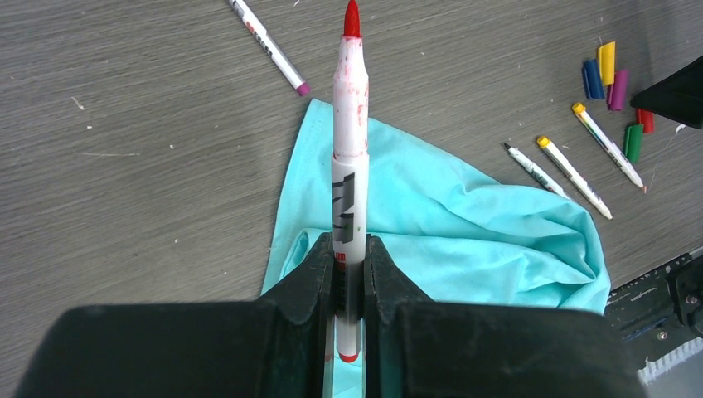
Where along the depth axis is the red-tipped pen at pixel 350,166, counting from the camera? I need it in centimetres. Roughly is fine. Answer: 9 centimetres, roughly.
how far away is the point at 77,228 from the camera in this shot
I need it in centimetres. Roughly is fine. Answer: Roughly 26 centimetres.
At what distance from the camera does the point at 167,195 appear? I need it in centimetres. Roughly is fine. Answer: Roughly 27 centimetres from the viewpoint.
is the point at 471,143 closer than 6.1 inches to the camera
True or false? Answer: false
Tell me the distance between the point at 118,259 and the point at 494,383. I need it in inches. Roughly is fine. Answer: Looks like 12 inches.
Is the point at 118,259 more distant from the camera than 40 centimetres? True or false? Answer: false
